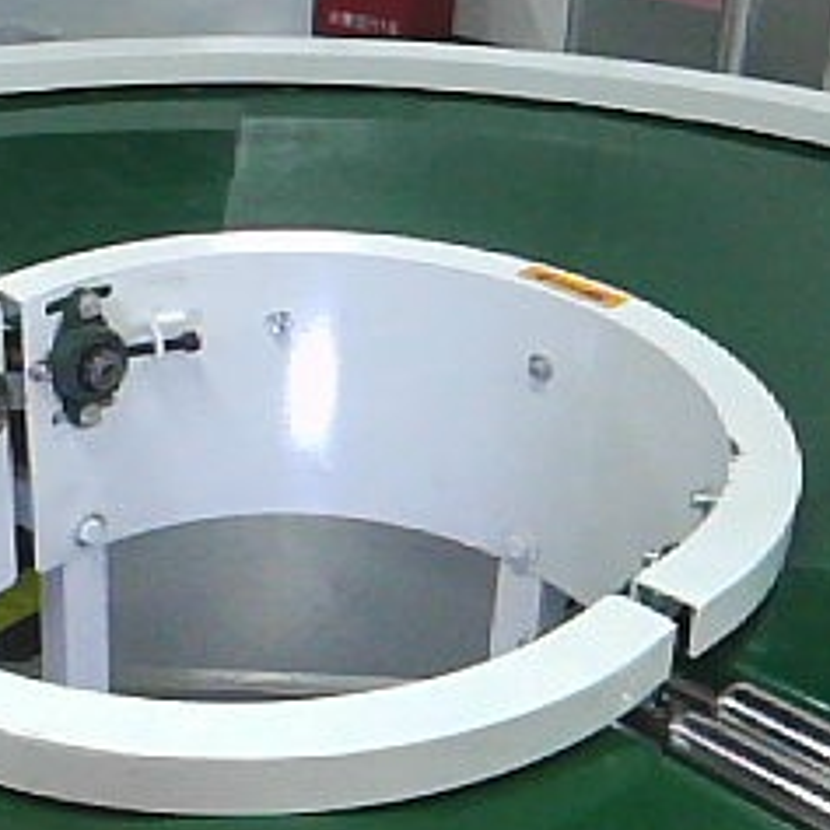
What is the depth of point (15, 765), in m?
0.778
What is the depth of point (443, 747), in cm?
77.1
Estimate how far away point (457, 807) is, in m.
0.781
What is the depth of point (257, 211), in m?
1.470
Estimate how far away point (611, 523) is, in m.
1.208
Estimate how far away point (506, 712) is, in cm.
78.6
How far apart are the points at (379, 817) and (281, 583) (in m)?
1.636
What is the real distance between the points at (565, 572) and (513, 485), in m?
0.075
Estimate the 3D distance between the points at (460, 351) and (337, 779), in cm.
56.5
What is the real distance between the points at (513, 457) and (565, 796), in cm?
51.0
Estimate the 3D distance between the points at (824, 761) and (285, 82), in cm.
107.5
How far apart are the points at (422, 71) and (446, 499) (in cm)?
57.9
